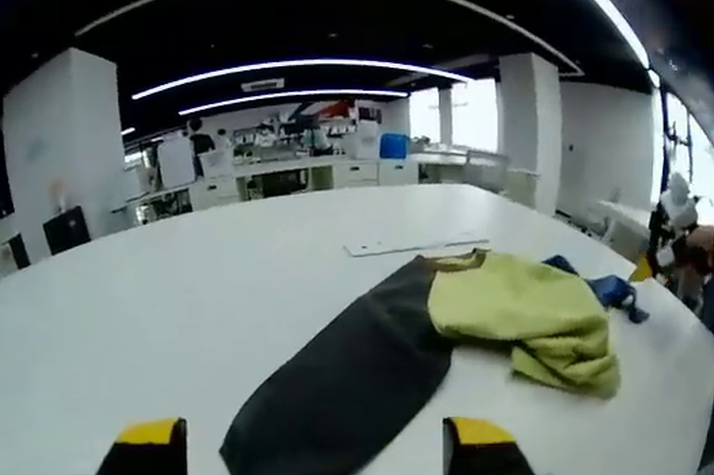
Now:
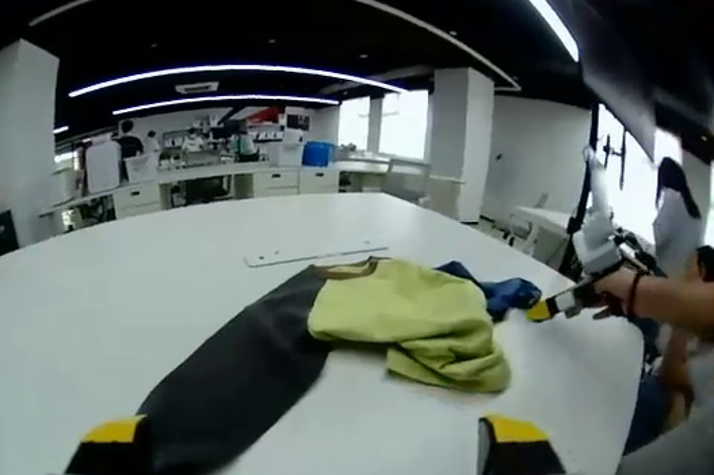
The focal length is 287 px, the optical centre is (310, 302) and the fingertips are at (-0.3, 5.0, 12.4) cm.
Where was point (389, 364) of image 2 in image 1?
[515, 364]
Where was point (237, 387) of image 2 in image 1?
[361, 387]
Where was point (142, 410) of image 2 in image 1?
[244, 412]
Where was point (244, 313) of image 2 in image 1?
[358, 304]
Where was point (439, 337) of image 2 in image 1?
[562, 335]
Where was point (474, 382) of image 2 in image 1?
[591, 384]
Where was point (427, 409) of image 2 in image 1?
[551, 413]
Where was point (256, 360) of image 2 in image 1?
[379, 358]
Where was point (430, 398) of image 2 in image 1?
[553, 401]
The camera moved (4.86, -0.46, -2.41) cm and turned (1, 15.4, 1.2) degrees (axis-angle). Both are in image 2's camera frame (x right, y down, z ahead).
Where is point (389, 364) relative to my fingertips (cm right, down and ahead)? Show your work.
In image 1: (515, 364)
Lens distortion: too large to triangulate
Depth by eye ≈ 28.0 cm
Right of the camera ≈ 8.1 cm
Down from the camera ≈ 6.3 cm
From the fingertips = (right, down, depth) - fingertips = (8.1, 6.3, 28.0) - (-0.3, 5.0, 12.4) = (8.4, 1.3, 15.6) cm
Is that point where the fingertips would close? no
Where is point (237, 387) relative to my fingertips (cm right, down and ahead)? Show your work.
In image 1: (361, 387)
Lens distortion: too large to triangulate
Depth by eye ≈ 25.0 cm
Right of the camera ≈ -6.7 cm
Down from the camera ≈ 7.8 cm
From the fingertips = (right, down, depth) - fingertips = (-6.7, 7.8, 25.0) - (-0.3, 5.0, 12.4) = (-6.4, 2.8, 12.6) cm
Is that point where the fingertips would close? no
